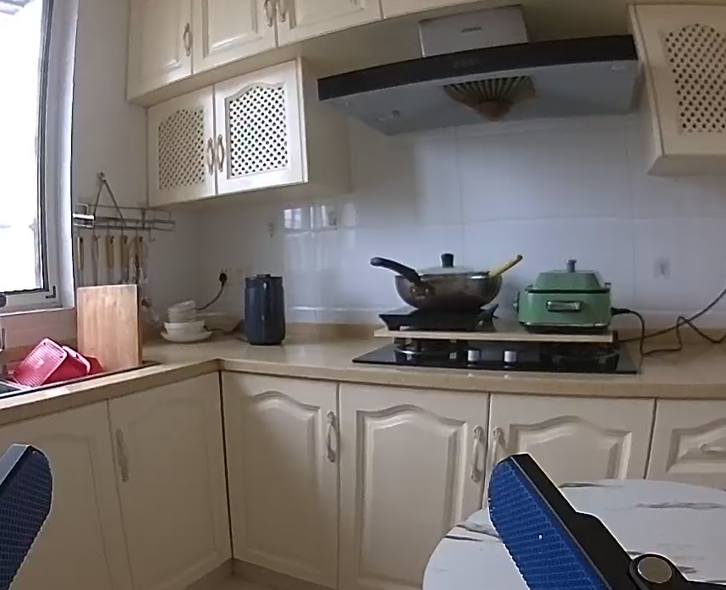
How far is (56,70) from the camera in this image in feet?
5.352

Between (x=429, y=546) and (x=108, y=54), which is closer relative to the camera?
(x=429, y=546)

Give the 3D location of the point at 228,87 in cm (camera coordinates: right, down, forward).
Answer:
(-46.2, -75.4, 180.4)

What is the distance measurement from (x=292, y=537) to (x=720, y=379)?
4.126 feet

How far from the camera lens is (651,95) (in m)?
1.274

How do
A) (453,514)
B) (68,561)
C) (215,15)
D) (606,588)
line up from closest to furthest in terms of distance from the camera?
(606,588)
(68,561)
(453,514)
(215,15)

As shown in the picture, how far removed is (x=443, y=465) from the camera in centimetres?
130.7

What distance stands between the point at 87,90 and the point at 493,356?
5.383ft

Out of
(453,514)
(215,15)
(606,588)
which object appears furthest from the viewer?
(215,15)

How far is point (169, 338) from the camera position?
1.730 metres

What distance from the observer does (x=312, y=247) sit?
201.9 centimetres

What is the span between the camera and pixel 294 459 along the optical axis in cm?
147.0

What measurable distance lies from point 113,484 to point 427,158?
1.438m

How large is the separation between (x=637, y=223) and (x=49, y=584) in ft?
6.366

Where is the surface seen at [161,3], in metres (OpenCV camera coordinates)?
(-0.753, -1.174, 1.812)

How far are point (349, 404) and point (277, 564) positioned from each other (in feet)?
1.979

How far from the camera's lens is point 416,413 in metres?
1.332

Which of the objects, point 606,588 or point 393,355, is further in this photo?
point 393,355

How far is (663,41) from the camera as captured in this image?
1.238m

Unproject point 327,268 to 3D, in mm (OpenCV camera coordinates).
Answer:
(-129, -96, 1995)

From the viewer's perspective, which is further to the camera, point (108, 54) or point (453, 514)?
point (108, 54)

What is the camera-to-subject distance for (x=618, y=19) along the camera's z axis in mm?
1350

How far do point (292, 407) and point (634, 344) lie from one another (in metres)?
1.037
